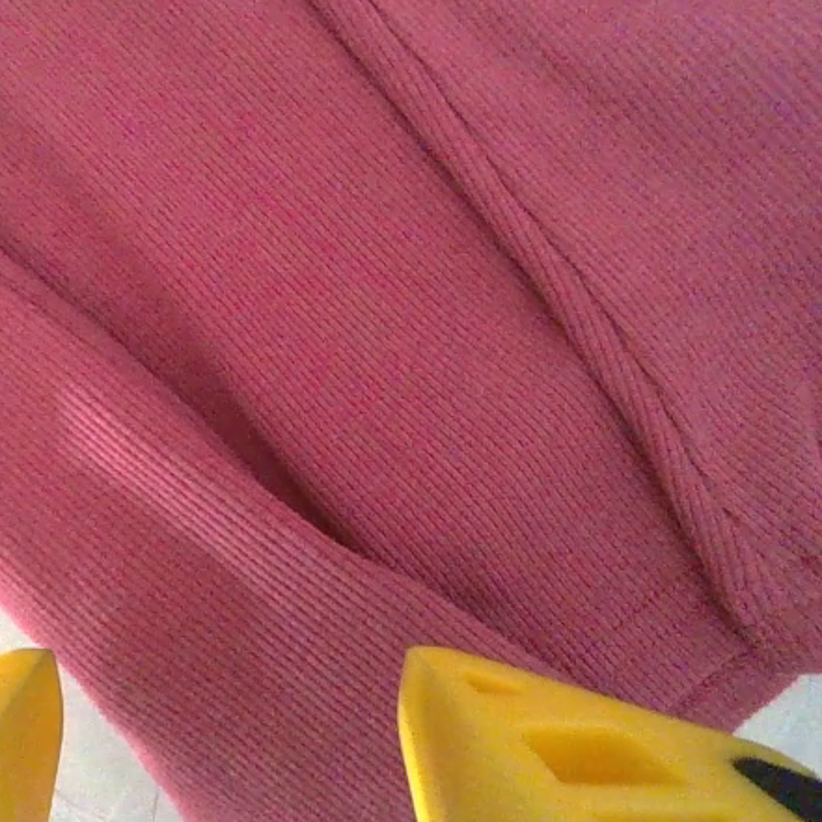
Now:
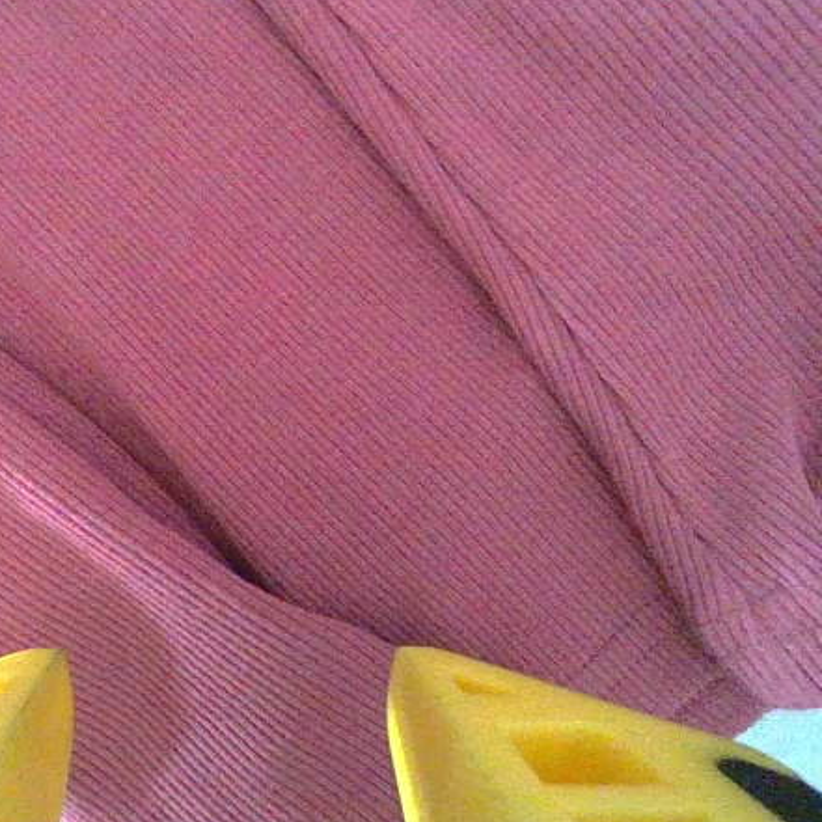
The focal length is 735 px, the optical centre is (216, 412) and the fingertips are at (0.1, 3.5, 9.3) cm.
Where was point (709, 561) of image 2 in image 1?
[736, 536]
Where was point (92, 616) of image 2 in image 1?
[175, 558]
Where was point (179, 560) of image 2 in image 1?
[260, 507]
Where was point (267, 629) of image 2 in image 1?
[340, 578]
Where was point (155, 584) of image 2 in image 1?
[236, 529]
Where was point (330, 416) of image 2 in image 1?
[401, 393]
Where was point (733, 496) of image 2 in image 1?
[758, 478]
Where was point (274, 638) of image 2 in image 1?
[347, 588]
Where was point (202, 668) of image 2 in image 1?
[278, 611]
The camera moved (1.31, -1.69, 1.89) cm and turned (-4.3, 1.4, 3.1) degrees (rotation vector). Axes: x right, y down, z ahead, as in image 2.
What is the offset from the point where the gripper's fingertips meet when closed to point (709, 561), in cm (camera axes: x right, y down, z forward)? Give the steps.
Same point in image 1: (736, 536)
Lens distortion: small
Without the rotation = (736, 536) rotated by (4.3, -1.4, -3.1) degrees = (710, 451)
Shift in y = 451 − 561 = -110 px
Pixels from centre = 451 − 412 = 39 px
Depth = (focal length × move down − pixels from centre × move ahead) / shift = (735 × (-1.69) − 39 × 1.89) / (-110) = (-1242.15 − 73.71) / (-110) = -1315.86 / (-110) = 12.0 cm
Right of the camera = (x − centre x) × depth / focal length = (709 − 216) × 12.0 / 735 = 8.0 cm
Down from the camera = (y − centre y) × depth / focal length = (561 − 412) × 12.0 / 735 = 2.4 cm
From the fingertips = (right, down, depth) − fingertips = (8.0, 2.4, 12.0) − (0.1, 3.5, 9.3) = (7.9, -1.1, 2.7) cm
Between the fingers? no
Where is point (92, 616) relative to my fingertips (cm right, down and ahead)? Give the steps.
Same point in image 1: (175, 558)
Lens distortion: small
Without the rotation = (175, 558) rotated by (4.3, -1.4, -3.1) degrees = (164, 504)
Shift in y = 504 − 616 = -112 px
Pixels from centre = 504 − 412 = 92 px
Depth = (focal length × move down − pixels from centre × move ahead) / shift = (735 × (-1.69) − 92 × 1.89) / (-112) = (-1242.15 − 173.88) / (-112) = -1416.03 / (-112) = 12.6 cm
Right of the camera = (x − centre x) × depth / focal length = (92 − 216) × 12.6 / 735 = -2.1 cm
Down from the camera = (y − centre y) × depth / focal length = (616 − 412) × 12.6 / 735 = 3.5 cm
From the fingertips = (right, down, depth) − fingertips = (-2.1, 3.5, 12.6) − (0.1, 3.5, 9.3) = (-2.2, 0.0, 3.3) cm
Between the fingers? no
